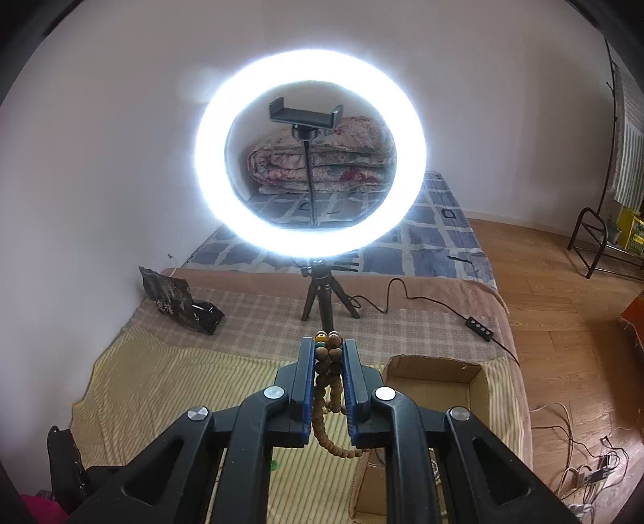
* **shallower of the spot at <376, 397> and the spot at <192, 97>:** the spot at <376, 397>
* **the spot at <164, 184> ↔ the spot at <376, 397> distance:** 87 cm
* **nearer to lens (the spot at <359, 194> / the spot at <164, 184>):** the spot at <164, 184>
* **depth reading for the spot at <205, 248>:** 85 cm
* **direct distance the spot at <359, 194>–the spot at <192, 97>:** 83 cm
